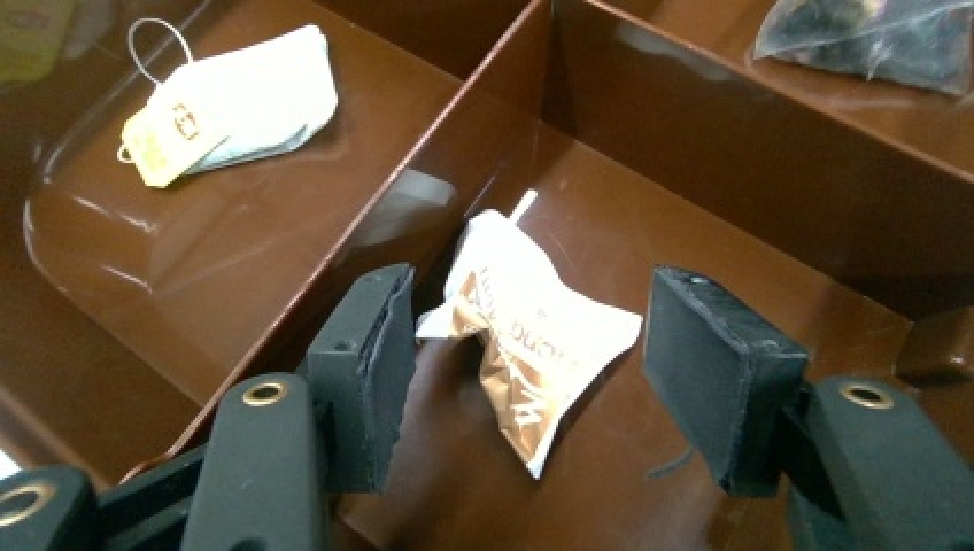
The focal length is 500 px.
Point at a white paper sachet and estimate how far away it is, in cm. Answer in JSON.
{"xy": [552, 334], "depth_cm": 12.2}
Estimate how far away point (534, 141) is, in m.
0.151
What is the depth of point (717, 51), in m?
0.160
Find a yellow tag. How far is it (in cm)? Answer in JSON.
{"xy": [171, 134], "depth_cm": 15.0}
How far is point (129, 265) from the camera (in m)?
0.144
